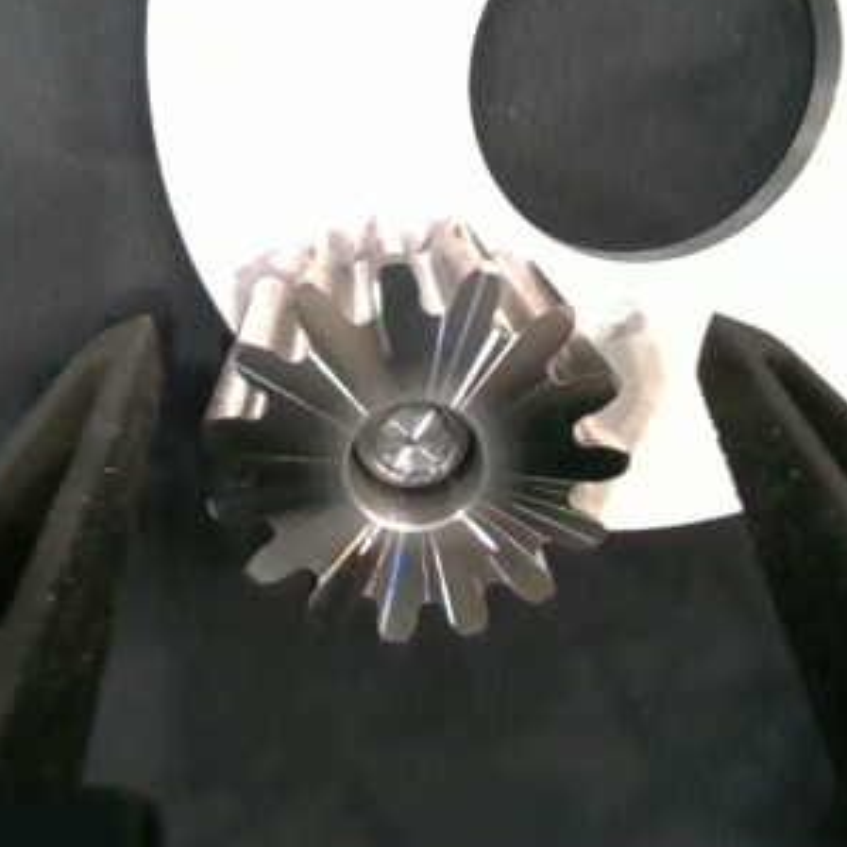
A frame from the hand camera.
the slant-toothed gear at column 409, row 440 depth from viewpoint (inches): 4.4
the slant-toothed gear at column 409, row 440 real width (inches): 1.7
